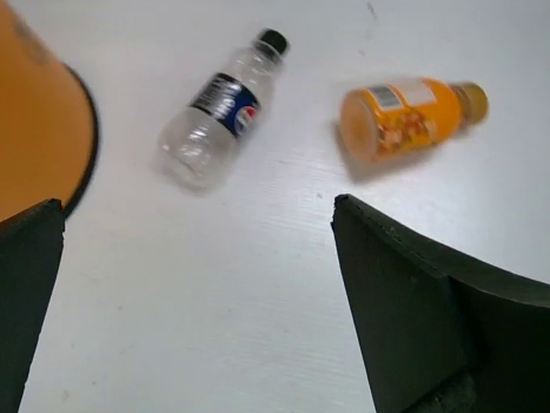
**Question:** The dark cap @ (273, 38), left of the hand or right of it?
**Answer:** right

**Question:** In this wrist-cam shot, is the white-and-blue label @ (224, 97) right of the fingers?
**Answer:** Yes

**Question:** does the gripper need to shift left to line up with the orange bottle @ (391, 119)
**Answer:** No

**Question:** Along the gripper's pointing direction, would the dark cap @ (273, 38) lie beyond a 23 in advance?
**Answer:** No

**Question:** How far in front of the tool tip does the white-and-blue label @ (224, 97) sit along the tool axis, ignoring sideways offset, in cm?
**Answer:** 20.8

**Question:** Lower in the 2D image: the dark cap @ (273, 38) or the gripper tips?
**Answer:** The gripper tips

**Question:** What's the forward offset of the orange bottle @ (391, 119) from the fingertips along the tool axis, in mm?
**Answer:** 167

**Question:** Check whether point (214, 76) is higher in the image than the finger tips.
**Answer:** Yes

